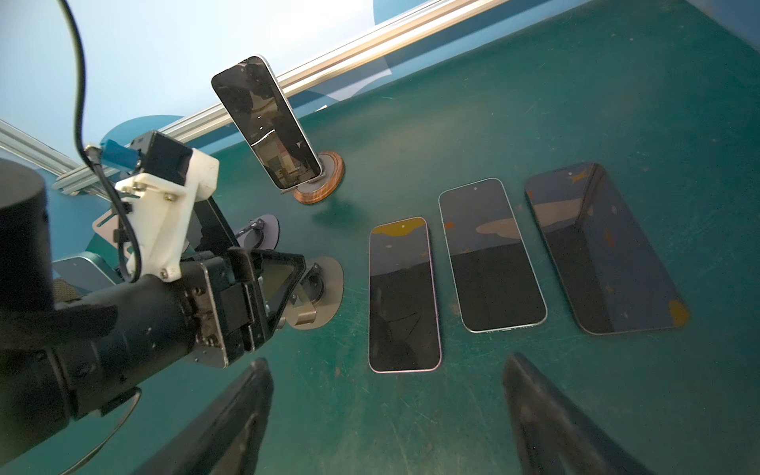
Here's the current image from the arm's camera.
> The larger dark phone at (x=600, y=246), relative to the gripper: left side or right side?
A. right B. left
A
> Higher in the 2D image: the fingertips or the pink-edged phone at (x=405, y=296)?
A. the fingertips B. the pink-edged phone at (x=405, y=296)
B
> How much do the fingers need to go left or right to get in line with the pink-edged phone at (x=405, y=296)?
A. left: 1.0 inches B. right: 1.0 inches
B
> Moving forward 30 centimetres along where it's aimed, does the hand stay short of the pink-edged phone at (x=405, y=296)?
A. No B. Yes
A
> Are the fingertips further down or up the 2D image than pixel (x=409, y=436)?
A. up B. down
A
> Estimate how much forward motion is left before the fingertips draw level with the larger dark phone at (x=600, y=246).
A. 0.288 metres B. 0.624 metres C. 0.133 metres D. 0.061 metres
C
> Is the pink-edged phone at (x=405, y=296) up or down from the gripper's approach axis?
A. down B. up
A
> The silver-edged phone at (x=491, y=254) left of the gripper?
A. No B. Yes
A
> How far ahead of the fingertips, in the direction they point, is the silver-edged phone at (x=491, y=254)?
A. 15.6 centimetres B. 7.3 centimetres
A
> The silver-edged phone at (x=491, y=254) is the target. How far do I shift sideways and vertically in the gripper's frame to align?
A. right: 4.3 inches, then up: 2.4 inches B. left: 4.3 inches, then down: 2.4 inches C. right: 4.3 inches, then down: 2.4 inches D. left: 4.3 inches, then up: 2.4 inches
C
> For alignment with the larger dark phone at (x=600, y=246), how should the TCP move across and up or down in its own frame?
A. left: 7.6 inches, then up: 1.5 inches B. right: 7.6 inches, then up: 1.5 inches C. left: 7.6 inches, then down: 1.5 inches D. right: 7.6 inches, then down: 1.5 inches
D
